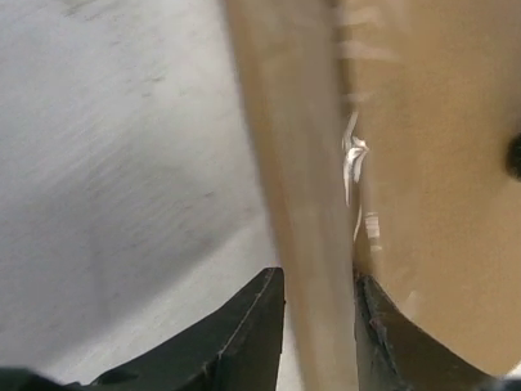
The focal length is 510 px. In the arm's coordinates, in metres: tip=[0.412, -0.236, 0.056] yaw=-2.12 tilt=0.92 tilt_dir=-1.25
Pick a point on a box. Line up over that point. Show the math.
Box: at (378, 23)
Spot straight below the gripper: (245, 252)
Gap right in the image ≈ 0.013 m
Gap up in the image ≈ 0.072 m
Image right, in the arm's axes = (cos(yaw), sin(yaw)) = (cos(-2.12), sin(-2.12)) = (-0.522, -0.853)
Image up, in the arm's axes = (-sin(yaw), cos(yaw)) = (0.853, -0.522)
Move = gap right × image right + gap up × image up = 0.013 × (-0.522, -0.853) + 0.072 × (0.853, -0.522) = (0.055, -0.049) m
Target = tip + move = (0.412, -0.236) + (0.055, -0.049) = (0.467, -0.285) m
Length of the move = √(0.055² + (-0.049)²) = 0.074 m
Lined up before the move (within 0.02 m)? 0.074 ≥ 0.02, so no
